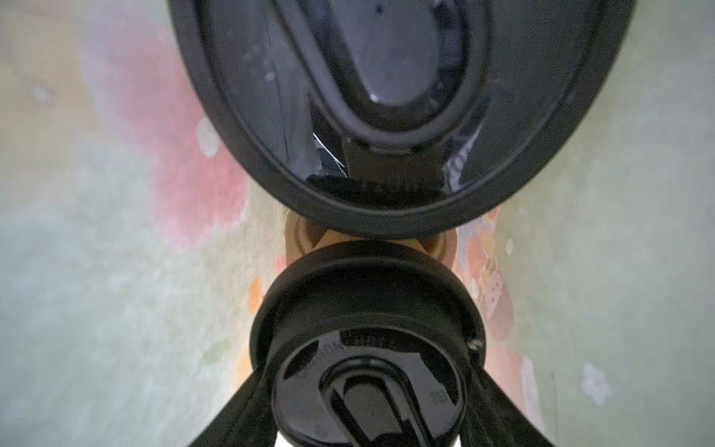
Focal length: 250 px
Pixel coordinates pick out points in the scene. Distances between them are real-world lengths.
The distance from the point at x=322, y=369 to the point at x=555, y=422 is 31 cm.
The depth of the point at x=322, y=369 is 7 cm.
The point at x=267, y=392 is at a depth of 7 cm.
